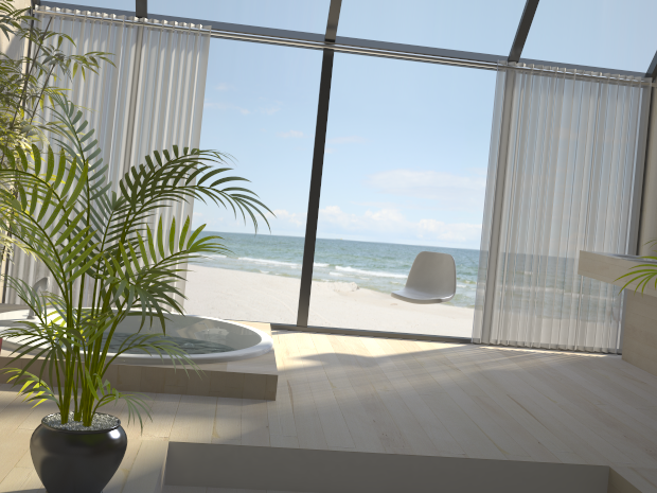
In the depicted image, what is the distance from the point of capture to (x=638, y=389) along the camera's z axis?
5.76m

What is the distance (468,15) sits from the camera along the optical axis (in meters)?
16.8

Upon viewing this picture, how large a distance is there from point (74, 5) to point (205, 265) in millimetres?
10536

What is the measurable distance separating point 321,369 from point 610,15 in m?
12.9

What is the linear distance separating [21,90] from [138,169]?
229 centimetres

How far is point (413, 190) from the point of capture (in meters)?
17.1

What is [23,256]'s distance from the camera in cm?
657

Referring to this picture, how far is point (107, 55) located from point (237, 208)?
10.5 metres

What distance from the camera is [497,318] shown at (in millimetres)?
6854

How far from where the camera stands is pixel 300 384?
200 inches

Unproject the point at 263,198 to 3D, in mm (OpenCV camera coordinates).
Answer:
(-1171, -867, 17016)

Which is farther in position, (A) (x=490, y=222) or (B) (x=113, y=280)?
(A) (x=490, y=222)

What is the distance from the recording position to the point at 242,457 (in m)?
3.85

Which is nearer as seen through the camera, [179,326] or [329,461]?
[329,461]

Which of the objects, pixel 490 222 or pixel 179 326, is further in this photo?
pixel 490 222

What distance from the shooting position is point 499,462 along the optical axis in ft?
12.9

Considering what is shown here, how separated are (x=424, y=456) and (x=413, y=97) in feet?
44.6

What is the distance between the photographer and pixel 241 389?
15.2ft

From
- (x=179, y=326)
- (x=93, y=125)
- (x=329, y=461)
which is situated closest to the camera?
(x=329, y=461)

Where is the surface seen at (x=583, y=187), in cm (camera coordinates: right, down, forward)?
(190, -44, 689)

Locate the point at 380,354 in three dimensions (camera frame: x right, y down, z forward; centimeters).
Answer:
(35, 70, 620)

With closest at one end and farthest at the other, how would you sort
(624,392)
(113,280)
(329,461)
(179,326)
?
1. (113,280)
2. (329,461)
3. (624,392)
4. (179,326)

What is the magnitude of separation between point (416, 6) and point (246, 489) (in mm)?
14199
